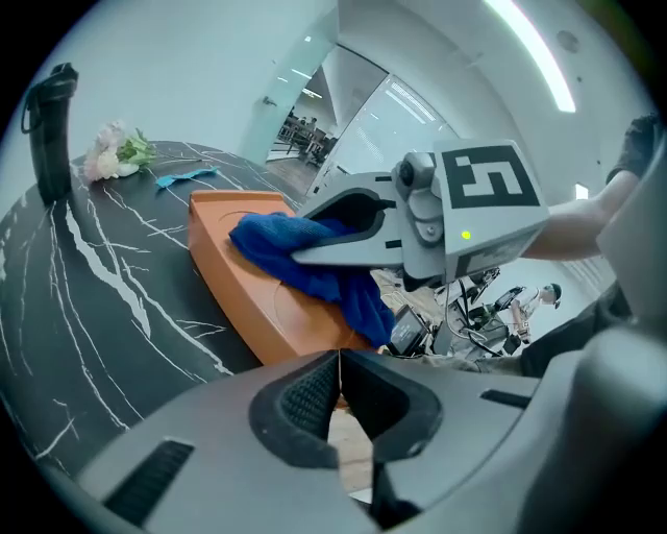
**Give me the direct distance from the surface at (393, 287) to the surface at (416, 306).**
Approximately 0.52 metres

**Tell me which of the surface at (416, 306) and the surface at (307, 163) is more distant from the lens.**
The surface at (307, 163)

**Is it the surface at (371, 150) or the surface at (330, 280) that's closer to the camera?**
The surface at (330, 280)

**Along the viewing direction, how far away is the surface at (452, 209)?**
Approximately 0.07 metres

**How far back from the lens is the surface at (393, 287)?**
Approximately 2.20 metres

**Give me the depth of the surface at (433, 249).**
Approximately 0.10 metres

